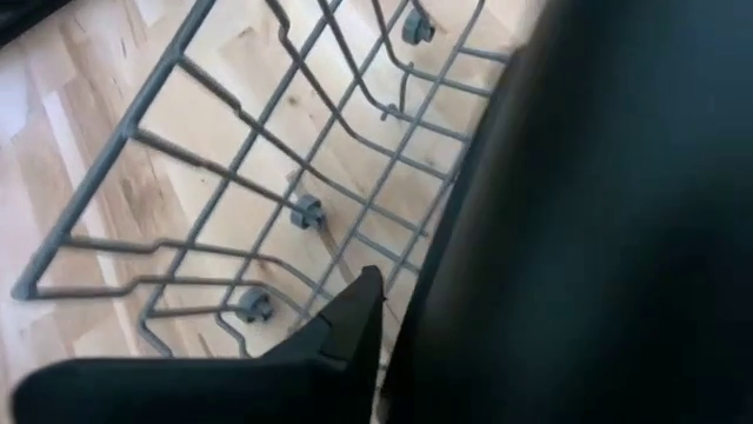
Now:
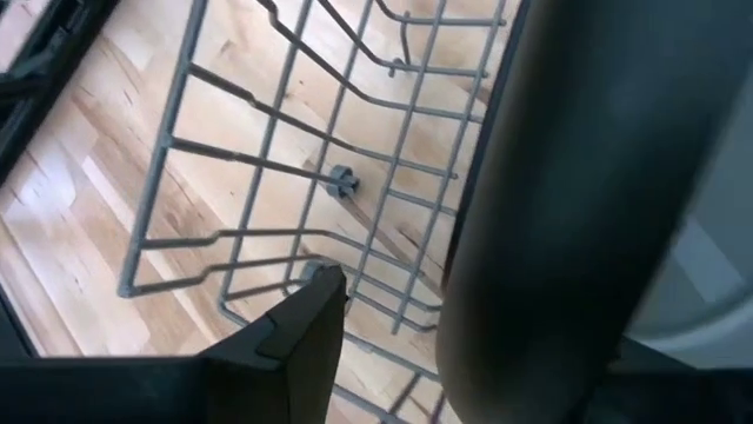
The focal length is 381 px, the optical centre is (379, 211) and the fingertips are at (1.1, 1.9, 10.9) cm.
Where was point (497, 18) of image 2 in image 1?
[493, 92]
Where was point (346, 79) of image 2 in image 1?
[338, 111]
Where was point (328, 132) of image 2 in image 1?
[307, 160]
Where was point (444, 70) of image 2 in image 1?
[436, 127]
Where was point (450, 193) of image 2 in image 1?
[417, 250]
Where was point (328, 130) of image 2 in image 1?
[308, 157]
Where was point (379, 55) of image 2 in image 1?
[375, 97]
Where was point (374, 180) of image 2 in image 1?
[342, 219]
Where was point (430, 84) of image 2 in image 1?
[419, 137]
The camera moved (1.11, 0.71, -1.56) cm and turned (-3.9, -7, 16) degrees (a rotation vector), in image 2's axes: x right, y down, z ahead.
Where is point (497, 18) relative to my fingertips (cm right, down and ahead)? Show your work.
Same point in image 1: (493, 92)
Lens distortion: small
Corrected for the turn = (493, 92) rotated by (3.9, 7, -16) degrees = (505, 22)
Shift in x = 505 - 497 = 8 px, too small to triangulate
Depth by eye ≈ 28.1 cm
Right of the camera ≈ 8.8 cm
Down from the camera ≈ -14.4 cm
From the fingertips = (right, down, depth) - fingertips = (8.8, -14.4, 28.1) - (1.1, 1.9, 10.9) = (7.7, -16.3, 17.2) cm
Is that point where the fingertips would close? no
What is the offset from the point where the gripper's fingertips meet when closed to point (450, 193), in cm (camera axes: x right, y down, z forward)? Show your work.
Same point in image 1: (417, 250)
Lens distortion: small
Corrected for the turn = (417, 250) rotated by (3.9, 7, -16) degrees = (470, 206)
Shift in x = 470 - 450 = 20 px
Pixels from centre = 470 - 379 = 91 px
Depth = (focal length × move right - pixels from centre × move ahead) / shift = (381 × 1.11 - 91 × (-1.56)) / 20 = (422.91 - (-141.96)) / 20 = 564.87 / 20 = 28.2 cm
Right of the camera = (x - centre x) × depth / focal length = (450 - 379) × 28.2 / 381 = 5.3 cm
Down from the camera = (y - centre y) × depth / focal length = (193 - 211) × 28.2 / 381 = -1.3 cm
From the fingertips = (right, down, depth) - fingertips = (5.3, -1.3, 28.2) - (1.1, 1.9, 10.9) = (4.2, -3.2, 17.3) cm
Is that point where the fingertips would close? no
